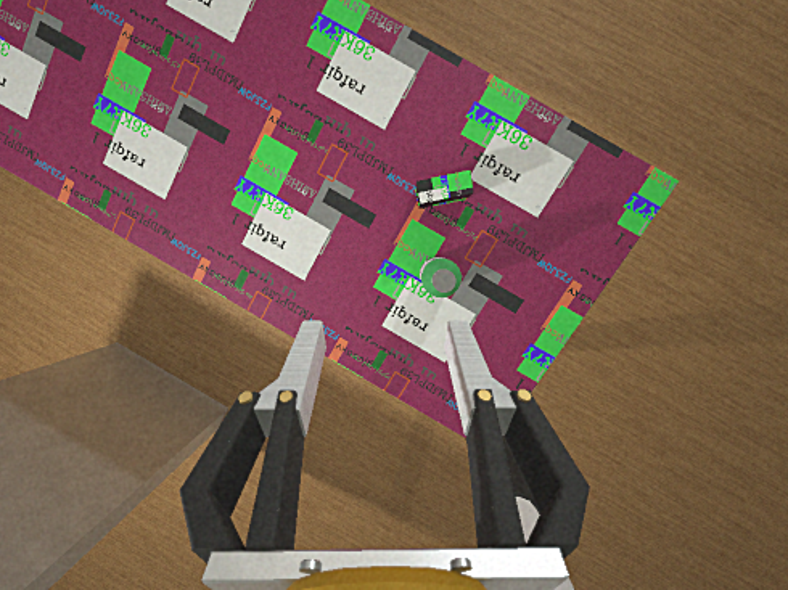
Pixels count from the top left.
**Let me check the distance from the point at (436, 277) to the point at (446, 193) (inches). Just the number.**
5.0

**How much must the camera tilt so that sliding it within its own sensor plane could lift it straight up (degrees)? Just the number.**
80

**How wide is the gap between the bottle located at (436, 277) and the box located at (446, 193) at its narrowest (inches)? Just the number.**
3.2

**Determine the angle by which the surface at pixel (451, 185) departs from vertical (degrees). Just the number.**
90

